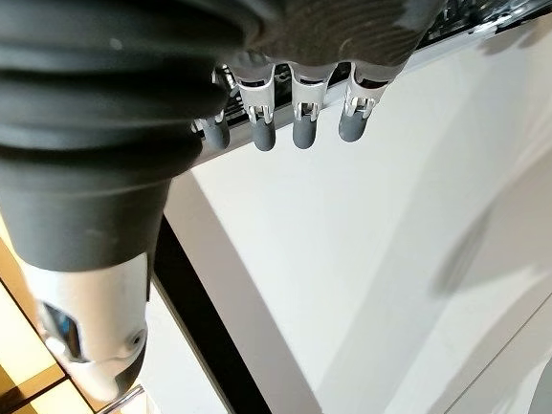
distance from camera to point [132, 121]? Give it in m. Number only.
0.050
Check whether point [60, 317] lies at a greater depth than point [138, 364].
No
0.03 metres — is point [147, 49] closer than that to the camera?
No
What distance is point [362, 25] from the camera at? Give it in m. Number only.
0.077
